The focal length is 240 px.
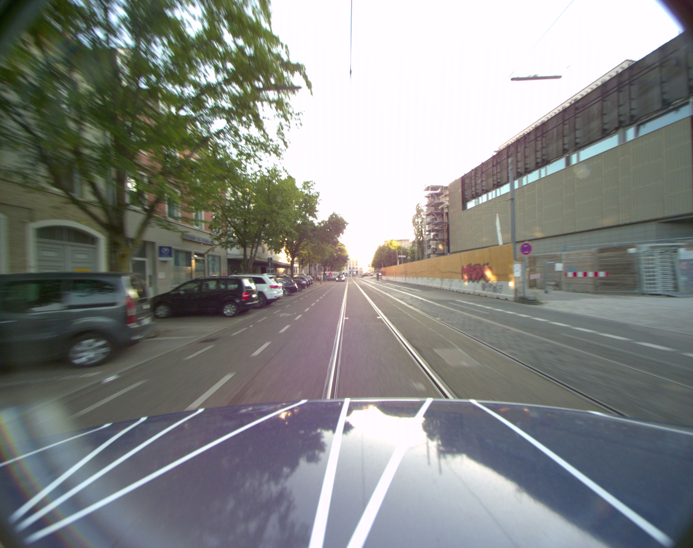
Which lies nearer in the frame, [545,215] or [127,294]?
[127,294]

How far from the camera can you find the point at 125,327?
473 centimetres

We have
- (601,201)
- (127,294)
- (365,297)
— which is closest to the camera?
(127,294)

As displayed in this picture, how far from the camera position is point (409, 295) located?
16.9m

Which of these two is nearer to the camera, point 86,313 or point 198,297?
point 86,313

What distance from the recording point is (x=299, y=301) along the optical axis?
16226 mm

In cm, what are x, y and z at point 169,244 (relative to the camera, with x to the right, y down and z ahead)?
(-1076, -193, 1472)

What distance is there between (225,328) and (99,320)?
160 inches

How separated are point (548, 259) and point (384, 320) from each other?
15.1 meters

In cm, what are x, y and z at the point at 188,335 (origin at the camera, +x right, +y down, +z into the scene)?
(-494, 181, 756)

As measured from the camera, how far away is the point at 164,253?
13979mm

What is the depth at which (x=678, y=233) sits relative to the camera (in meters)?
19.9

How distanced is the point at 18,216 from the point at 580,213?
39.9m

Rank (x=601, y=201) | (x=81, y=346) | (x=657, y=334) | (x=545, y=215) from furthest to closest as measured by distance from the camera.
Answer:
(x=545, y=215) → (x=601, y=201) → (x=657, y=334) → (x=81, y=346)

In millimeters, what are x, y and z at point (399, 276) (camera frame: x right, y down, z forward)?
(8788, 24, 41102)

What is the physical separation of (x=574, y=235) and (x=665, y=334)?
26735 mm

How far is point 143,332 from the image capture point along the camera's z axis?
5611mm

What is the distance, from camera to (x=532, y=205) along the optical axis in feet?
102

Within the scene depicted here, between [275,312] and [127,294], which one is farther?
[275,312]

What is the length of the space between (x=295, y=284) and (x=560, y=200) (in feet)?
102

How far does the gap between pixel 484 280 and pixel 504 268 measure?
2.34 m

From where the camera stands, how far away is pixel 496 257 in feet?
45.2

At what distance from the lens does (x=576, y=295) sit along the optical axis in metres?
13.7
